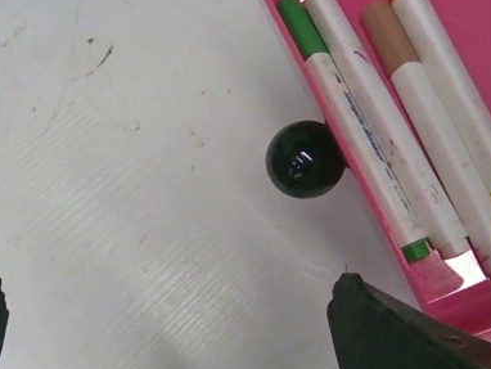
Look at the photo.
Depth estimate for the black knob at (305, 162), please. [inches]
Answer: The depth is 8.2 in.
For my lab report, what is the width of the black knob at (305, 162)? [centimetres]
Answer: I'd estimate 2.7 cm.
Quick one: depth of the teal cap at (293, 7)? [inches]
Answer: It's 9.3 in away.
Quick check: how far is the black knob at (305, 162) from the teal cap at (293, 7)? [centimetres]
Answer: My estimate is 7.4 cm.
